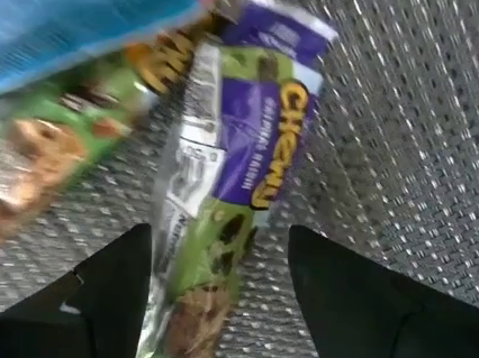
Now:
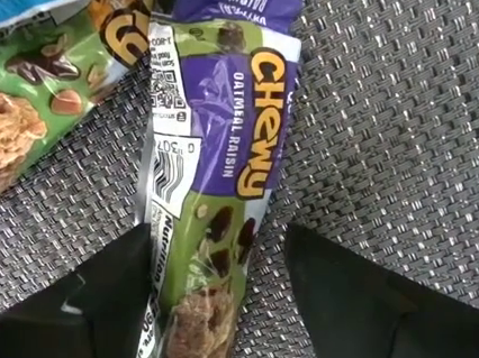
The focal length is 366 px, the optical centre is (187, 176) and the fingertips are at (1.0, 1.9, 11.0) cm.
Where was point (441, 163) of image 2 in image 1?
[443, 167]
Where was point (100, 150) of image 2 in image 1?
[128, 166]
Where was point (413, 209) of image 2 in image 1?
[419, 210]
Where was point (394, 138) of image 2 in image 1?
[398, 146]
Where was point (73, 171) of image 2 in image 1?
[105, 185]
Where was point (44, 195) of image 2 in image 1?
[79, 208]
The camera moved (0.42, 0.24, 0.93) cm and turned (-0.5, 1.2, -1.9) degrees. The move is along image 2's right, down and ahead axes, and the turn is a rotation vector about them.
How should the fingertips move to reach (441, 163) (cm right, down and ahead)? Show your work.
Match in image 1: (443, 167)
Lens distortion: small
Without the rotation = (443, 167) rotated by (0.5, -1.2, 1.9) degrees = (432, 172)
Shift in x = 432 - 441 = -9 px, too small to triangulate
Estimated depth ≈ 9.5 cm
Right of the camera = (x - centre x) · depth / focal length = (441 - 187) · 9.5 / 366 = 6.6 cm
Down from the camera = (y - centre y) · depth / focal length = (163 - 176) · 9.5 / 366 = -0.3 cm
From the fingertips = (right, down, depth) - fingertips = (6.6, -0.3, 9.5) - (1.0, 1.9, 11.0) = (5.6, -2.2, -1.5) cm
Between the fingers? no
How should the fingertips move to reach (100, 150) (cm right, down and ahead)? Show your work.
Match in image 1: (128, 166)
Lens distortion: small
Without the rotation = (128, 166) rotated by (0.5, -1.2, 1.9) degrees = (121, 161)
Shift in x = 121 - 100 = 21 px
Pixels from centre = 121 - 187 = -66 px
Depth = (focal length · move right - pixels from centre · move ahead) / shift = (366 · 0.42 - (-66) · 0.93) / 21 = (153.72 - (-61.38)) / 21 = 215.1 / 21 = 10.2 cm
Right of the camera = (x - centre x) · depth / focal length = (100 - 187) · 10.2 / 366 = -2.4 cm
Down from the camera = (y - centre y) · depth / focal length = (150 - 176) · 10.2 / 366 = -0.7 cm
From the fingertips = (right, down, depth) - fingertips = (-2.4, -0.7, 10.2) - (1.0, 1.9, 11.0) = (-3.4, -2.6, -0.8) cm
Between the fingers? no
